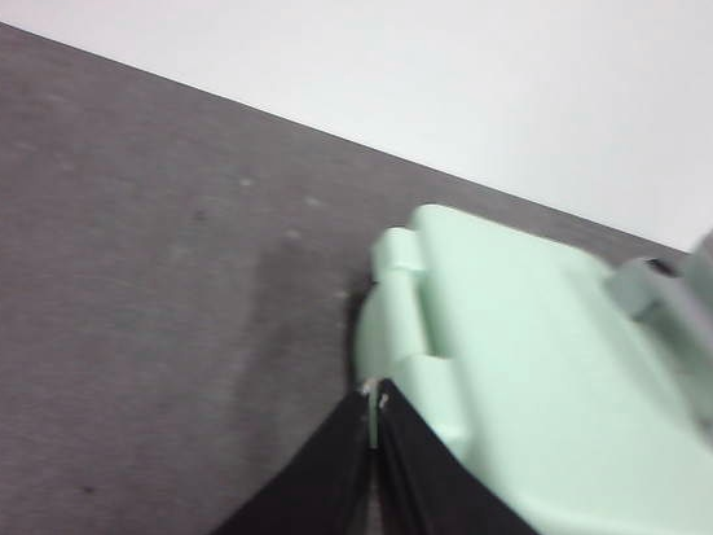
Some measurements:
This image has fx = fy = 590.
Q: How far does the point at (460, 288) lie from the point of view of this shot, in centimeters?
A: Roughly 33.3 centimeters.
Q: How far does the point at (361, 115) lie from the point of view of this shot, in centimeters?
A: Roughly 70.9 centimeters.
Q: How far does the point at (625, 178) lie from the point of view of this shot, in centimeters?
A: Roughly 77.4 centimeters.
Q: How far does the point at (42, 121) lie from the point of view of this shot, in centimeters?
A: Roughly 49.1 centimeters.
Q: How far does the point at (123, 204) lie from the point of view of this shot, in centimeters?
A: Roughly 43.5 centimeters.
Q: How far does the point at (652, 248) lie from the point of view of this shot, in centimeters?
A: Roughly 80.5 centimeters.
